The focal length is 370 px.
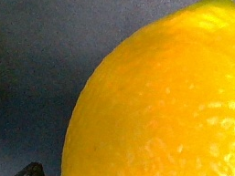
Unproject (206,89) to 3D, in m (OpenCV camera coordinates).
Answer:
(0.017, 0.000, 0.069)

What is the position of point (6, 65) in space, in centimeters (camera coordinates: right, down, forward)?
(-3.9, -0.8, 13.5)

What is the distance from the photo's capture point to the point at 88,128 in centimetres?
7.9

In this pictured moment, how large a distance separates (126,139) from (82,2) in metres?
0.073

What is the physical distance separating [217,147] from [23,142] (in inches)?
3.46

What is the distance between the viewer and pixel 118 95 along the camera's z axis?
7.5cm

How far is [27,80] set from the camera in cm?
13.5

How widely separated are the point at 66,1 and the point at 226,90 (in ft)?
0.262

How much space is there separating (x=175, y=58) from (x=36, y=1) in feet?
0.249

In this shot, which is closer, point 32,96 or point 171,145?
point 171,145

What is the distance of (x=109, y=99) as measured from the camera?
0.076 m

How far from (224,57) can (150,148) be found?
0.94 inches

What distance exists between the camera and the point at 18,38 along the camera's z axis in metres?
0.134

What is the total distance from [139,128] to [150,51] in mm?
17

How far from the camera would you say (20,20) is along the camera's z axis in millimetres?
134

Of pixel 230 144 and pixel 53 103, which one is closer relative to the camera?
pixel 230 144

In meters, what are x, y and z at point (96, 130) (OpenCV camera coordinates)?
(-0.004, 0.009, 0.076)

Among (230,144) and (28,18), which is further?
(28,18)

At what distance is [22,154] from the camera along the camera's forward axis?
137mm

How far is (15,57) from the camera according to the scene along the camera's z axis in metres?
0.135

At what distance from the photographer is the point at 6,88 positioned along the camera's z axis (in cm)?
13.6
